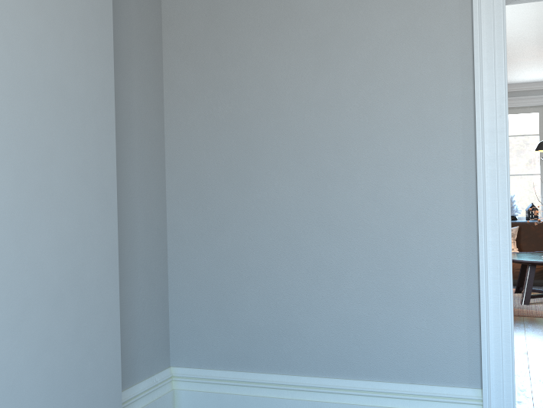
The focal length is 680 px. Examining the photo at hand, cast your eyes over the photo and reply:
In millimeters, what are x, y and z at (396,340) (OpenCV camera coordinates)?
(569, 620, 3113)

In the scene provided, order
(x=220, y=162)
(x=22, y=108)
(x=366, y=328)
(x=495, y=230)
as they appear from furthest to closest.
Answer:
1. (x=220, y=162)
2. (x=366, y=328)
3. (x=495, y=230)
4. (x=22, y=108)

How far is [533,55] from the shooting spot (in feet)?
25.2

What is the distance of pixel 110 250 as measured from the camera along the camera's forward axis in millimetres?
2483

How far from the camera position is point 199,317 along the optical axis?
344cm

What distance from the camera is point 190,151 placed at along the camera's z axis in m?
3.44

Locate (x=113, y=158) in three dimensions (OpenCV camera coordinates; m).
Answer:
(-0.59, -0.17, 2.51)

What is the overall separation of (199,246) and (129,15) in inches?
46.2

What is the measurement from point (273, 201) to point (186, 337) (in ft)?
2.75

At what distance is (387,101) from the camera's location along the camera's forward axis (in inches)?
122

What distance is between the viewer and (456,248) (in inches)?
119

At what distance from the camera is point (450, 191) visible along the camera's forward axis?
3.03m

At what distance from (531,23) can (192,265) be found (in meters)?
4.37

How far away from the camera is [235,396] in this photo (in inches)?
131

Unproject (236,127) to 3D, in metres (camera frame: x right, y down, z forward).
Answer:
(-0.17, -0.38, 3.36)

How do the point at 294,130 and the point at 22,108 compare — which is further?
the point at 294,130

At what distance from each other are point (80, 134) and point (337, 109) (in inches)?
51.8

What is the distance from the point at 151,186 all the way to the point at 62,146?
3.73 ft

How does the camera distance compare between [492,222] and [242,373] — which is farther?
[242,373]

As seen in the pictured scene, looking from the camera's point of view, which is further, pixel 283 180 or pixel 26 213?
pixel 283 180

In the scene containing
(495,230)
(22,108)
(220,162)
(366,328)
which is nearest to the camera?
(22,108)

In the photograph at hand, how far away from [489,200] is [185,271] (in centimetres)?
151

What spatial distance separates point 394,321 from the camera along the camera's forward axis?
312cm
